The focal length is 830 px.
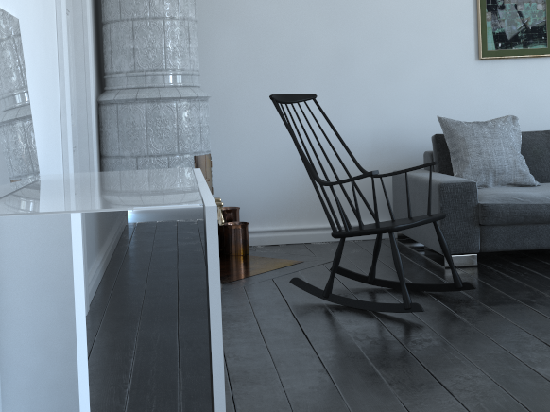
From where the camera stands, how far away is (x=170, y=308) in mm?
1723

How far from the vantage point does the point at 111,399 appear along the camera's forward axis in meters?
1.73

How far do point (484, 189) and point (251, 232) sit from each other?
158 cm

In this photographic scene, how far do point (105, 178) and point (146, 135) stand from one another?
1.03 metres

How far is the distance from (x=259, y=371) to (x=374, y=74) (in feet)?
10.5

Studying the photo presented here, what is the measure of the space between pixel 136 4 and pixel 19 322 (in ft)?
11.6

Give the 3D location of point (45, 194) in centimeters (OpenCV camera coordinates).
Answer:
(-155, -8, 557)

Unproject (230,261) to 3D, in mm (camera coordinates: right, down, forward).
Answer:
(-279, 338, 5185)

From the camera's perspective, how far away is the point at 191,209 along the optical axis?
171 cm

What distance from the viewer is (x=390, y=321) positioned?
363cm

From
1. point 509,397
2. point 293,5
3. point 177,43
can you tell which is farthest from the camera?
point 293,5

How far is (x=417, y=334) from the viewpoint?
343cm

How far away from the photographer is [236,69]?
18.4 feet

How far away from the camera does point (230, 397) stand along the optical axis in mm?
2754

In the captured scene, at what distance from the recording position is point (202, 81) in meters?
5.60

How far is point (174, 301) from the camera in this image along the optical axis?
1.72 meters

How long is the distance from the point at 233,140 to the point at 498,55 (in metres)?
1.94

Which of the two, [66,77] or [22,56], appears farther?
[66,77]

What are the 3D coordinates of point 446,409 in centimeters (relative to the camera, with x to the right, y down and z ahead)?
(51, 61, 260)

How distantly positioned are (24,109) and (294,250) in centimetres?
323

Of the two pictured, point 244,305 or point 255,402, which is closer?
point 255,402

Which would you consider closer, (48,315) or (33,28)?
(48,315)

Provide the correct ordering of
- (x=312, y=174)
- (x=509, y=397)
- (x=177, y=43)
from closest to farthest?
(x=509, y=397) < (x=312, y=174) < (x=177, y=43)
